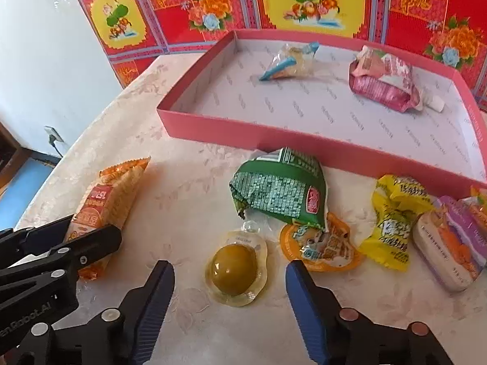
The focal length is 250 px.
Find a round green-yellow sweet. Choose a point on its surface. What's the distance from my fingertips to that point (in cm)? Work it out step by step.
Where the fingertips would meet: pixel (233, 269), depth ≈ 12.9 cm
Round green-yellow sweet: pixel (233, 266), depth ≈ 13.1 cm
Forward = object depth − fingertip depth = 13.1 − 12.9 = 0.2 cm
Right of the fingertips ≈ 0.0 cm
Down from the fingertips ≈ -0.1 cm
Straight-line distance = √(forward² + right² + down²) = √(0.2² + 0.0² + (-0.1)²) = 0.2 cm
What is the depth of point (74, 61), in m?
0.42
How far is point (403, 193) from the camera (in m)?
0.12
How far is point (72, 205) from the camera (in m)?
0.20
